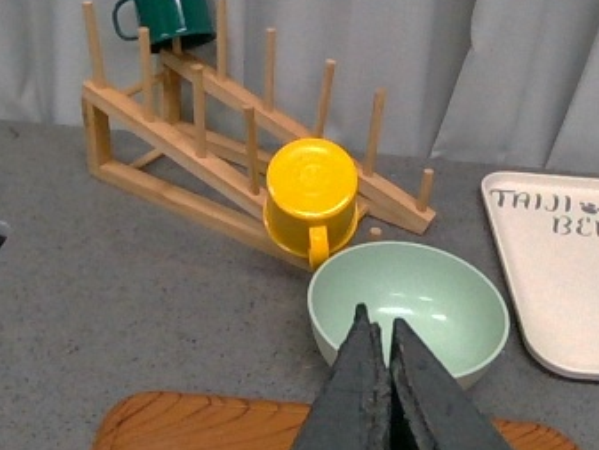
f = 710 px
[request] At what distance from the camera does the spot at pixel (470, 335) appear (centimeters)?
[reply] ~50.7 cm
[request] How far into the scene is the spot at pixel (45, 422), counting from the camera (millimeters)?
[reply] ~455 mm
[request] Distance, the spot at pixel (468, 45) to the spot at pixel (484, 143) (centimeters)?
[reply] ~11.0 cm
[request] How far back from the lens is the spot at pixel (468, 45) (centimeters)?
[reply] ~71.2 cm
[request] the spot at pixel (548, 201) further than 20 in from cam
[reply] yes
